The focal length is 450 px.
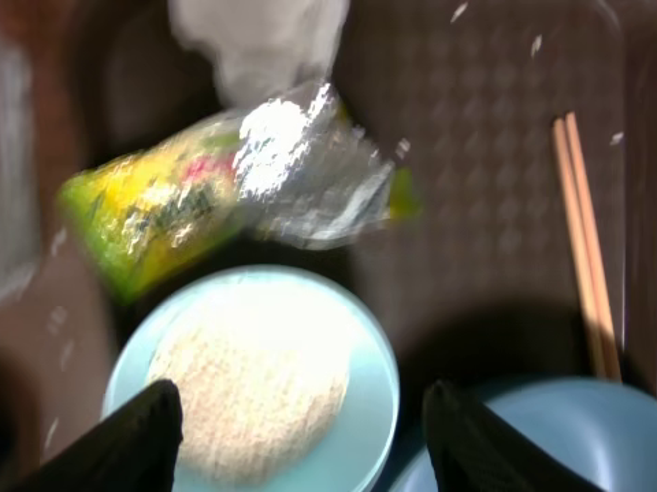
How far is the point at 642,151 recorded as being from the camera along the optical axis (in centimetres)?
25.8

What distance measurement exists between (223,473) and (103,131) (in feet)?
0.555

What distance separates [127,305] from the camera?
207mm

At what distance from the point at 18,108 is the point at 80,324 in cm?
10.0

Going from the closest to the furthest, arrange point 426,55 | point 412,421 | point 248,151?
point 248,151 < point 426,55 < point 412,421

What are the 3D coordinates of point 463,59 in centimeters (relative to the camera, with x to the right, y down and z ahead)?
(6.9, -9.6, 23.1)

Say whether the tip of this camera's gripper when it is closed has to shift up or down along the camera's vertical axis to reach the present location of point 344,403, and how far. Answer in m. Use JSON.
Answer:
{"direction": "down", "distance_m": 0.040}

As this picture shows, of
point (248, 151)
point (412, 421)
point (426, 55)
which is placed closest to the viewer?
point (248, 151)

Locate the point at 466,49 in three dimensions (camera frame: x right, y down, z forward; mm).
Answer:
(70, -101, 231)

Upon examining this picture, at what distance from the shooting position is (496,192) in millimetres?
244

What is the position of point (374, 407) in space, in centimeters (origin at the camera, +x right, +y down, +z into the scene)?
(2.0, 7.1, 19.7)

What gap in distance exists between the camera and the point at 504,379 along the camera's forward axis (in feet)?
0.844

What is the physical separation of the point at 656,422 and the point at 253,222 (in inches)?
8.98

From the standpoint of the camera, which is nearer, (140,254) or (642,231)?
(140,254)

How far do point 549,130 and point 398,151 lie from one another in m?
0.087

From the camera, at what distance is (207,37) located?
0.184m

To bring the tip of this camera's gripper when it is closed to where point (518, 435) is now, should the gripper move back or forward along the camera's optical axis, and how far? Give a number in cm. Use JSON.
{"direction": "back", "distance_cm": 2.6}

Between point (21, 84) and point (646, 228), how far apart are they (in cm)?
33.1

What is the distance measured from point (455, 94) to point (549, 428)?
0.651ft

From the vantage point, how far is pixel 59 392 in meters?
0.206

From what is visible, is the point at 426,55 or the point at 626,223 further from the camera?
the point at 626,223

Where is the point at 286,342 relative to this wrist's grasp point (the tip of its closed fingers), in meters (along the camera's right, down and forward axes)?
(-0.014, 0.012, 0.116)

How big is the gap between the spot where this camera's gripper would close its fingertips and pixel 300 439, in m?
0.133

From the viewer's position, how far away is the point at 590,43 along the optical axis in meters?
0.245

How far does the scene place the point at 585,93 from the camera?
0.248 m

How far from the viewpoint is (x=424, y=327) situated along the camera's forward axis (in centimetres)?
24.4
